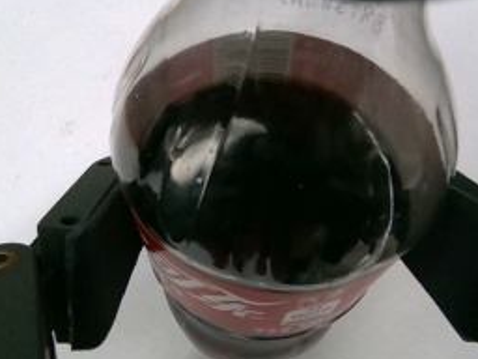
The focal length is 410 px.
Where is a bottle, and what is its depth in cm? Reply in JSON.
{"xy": [284, 137], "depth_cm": 6.7}
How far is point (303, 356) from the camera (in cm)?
18.3
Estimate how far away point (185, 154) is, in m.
0.070
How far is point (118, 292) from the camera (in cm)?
8.9
